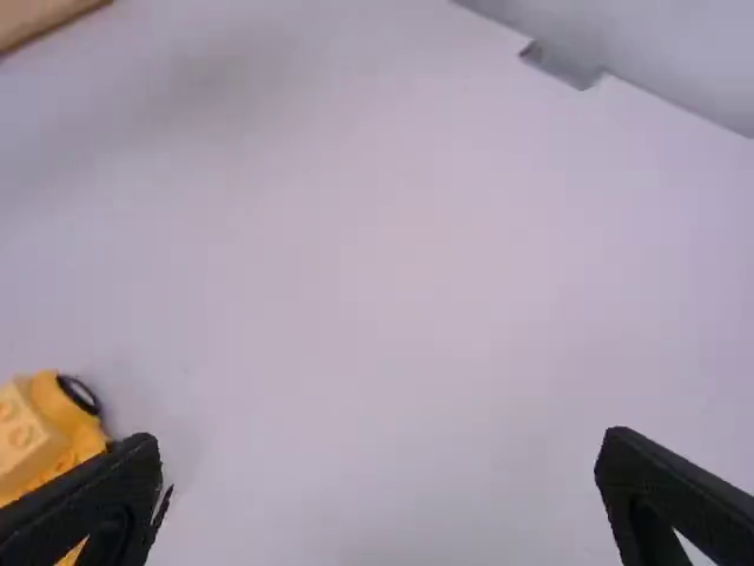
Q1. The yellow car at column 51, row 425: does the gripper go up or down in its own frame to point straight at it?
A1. Down.

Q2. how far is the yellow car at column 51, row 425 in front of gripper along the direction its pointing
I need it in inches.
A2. 3.5 in.

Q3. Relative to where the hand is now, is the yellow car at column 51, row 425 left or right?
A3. Left.

